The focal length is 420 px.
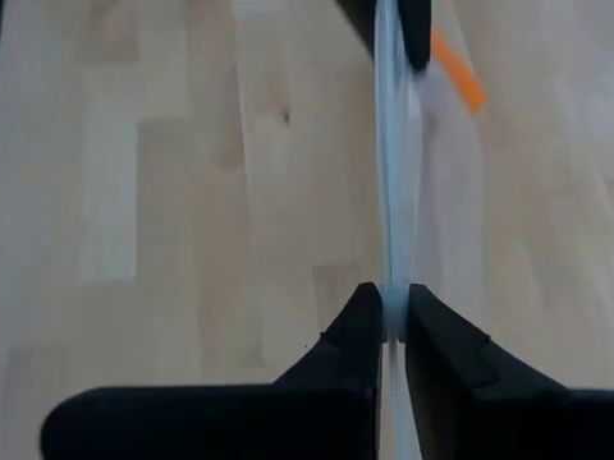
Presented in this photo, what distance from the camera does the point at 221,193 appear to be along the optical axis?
0.334 m

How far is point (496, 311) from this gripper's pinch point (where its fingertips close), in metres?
0.228

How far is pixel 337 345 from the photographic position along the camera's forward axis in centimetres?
7.1

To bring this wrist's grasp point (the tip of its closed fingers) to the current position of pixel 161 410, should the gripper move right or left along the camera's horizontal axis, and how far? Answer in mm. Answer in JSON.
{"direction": "left", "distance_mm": 35}

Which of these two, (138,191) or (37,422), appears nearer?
(37,422)

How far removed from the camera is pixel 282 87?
1.192 feet

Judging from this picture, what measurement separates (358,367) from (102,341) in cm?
28.8

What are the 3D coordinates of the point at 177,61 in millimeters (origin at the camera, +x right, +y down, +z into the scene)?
(-112, -147, 374)

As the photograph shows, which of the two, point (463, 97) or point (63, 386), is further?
point (463, 97)

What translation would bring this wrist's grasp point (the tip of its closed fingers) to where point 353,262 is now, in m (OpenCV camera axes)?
(0.013, 0.006, 0.205)

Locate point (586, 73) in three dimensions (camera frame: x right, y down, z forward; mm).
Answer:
(262, -147, 359)

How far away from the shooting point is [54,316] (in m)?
0.310

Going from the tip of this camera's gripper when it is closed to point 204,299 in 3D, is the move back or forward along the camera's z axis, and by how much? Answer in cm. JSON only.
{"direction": "forward", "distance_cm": 20.1}

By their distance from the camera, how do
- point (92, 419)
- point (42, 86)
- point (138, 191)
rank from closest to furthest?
point (92, 419), point (138, 191), point (42, 86)

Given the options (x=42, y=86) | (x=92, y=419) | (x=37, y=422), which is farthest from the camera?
(x=42, y=86)

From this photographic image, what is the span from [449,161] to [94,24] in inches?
13.26

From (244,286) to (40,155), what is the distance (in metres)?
0.198

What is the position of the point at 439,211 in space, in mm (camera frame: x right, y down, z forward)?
(106, -15, 323)

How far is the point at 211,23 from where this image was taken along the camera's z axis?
38.6 centimetres

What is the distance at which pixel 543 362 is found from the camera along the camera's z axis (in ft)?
0.930

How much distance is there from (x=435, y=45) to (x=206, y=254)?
277mm

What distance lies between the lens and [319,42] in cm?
37.7

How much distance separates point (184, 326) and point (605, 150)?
375 mm

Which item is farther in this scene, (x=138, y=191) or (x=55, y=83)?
(x=55, y=83)

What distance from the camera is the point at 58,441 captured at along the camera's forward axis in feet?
0.128

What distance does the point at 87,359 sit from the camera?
29.9 centimetres

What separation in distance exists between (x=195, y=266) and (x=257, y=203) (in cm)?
6.6
